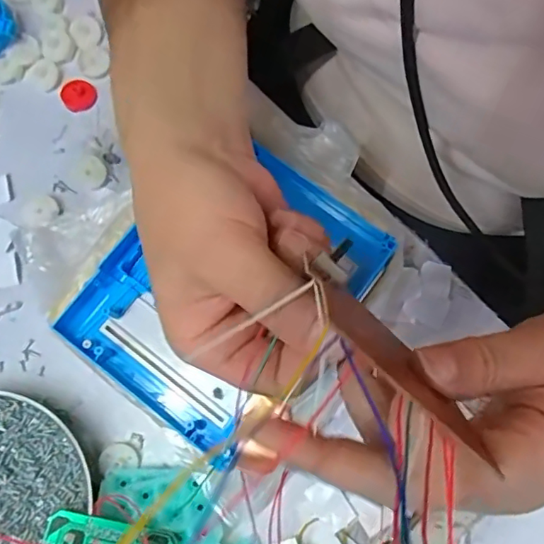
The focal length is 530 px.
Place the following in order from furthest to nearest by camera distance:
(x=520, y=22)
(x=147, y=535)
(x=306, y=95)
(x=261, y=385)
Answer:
(x=306, y=95), (x=147, y=535), (x=520, y=22), (x=261, y=385)

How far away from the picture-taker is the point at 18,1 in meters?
0.413

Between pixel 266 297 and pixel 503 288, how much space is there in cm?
30.8

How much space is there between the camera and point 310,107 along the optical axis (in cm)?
43.1

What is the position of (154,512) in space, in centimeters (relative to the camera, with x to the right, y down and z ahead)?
(-6.8, 14.0, 31.0)

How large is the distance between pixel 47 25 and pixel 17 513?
1.094 ft

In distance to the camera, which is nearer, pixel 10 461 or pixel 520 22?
pixel 520 22

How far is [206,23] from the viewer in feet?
0.904

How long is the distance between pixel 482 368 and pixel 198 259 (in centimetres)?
10.5

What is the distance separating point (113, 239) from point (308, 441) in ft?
0.647

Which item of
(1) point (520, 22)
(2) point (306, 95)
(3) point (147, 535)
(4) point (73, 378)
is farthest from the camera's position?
(2) point (306, 95)

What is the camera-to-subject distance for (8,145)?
39.4 centimetres

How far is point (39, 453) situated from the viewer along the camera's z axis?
327 millimetres

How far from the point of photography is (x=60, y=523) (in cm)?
30.3

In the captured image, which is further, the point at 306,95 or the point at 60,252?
the point at 306,95

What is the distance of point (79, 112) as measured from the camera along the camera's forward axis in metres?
0.396

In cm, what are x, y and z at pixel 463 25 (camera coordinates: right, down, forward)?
(8.7, -11.2, 24.1)

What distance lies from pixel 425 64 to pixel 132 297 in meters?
0.210

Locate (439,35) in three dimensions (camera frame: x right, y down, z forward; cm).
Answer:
(7.9, -11.1, 25.0)

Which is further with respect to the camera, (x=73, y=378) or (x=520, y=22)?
(x=73, y=378)

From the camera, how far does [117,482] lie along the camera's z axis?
325mm

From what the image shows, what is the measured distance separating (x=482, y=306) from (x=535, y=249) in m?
0.092

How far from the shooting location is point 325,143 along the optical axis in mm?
340
